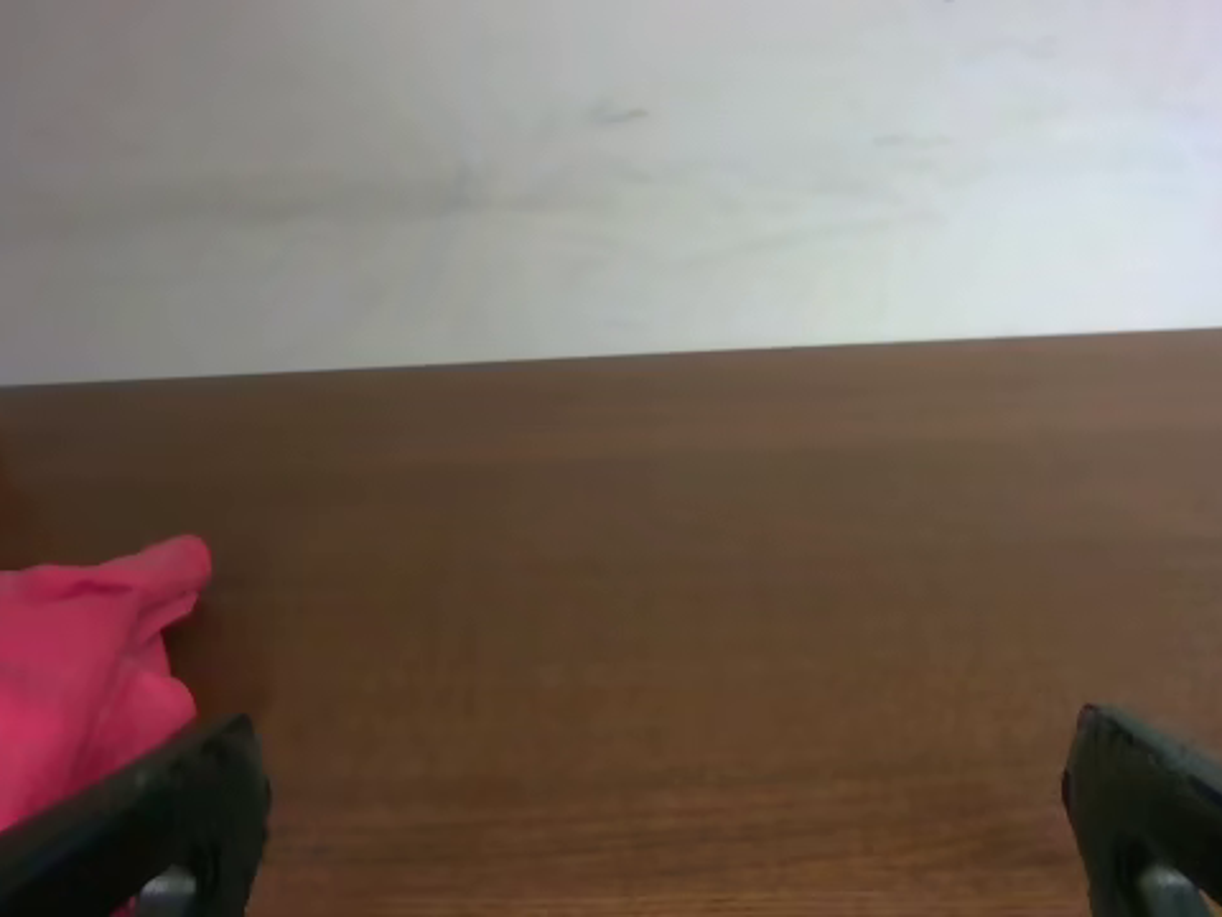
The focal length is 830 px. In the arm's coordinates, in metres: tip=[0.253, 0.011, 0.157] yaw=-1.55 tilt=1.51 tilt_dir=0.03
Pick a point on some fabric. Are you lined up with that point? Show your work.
Fabric: pixel (21, 691)
Going straight down, the gripper lands: below the image
Offset right in the image ≈ -0.221 m
Offset up in the image ≈ 0.130 m
Image right, in the arm's axes = (cos(yaw), sin(yaw)) = (cos(-1.55), sin(-1.55)) = (0.021, -1.000)
Image up, in the arm's axes = (-sin(yaw), cos(yaw)) = (1.000, 0.021)
Move = offset right · image right + offset up · image up = -0.221 · (0.021, -1.000) + 0.130 · (1.000, 0.021) = (0.125, 0.224) m
Goal = tip + move = (0.253, 0.011) + (0.125, 0.224) = (0.378, 0.235) m
Length of the move = √(0.125² + 0.224²) = 0.257 m
Lined up (within 0.02 m)? 0.257 ≥ 0.02, so no
